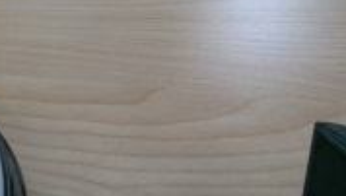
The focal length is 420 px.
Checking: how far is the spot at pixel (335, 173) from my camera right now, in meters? 0.088 meters
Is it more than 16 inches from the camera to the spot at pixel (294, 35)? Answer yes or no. No
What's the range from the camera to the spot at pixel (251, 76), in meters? 0.244 meters
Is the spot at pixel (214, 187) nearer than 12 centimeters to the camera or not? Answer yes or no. No
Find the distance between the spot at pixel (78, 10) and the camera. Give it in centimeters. 28.6 centimeters
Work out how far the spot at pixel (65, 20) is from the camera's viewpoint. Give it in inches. 11.0 inches
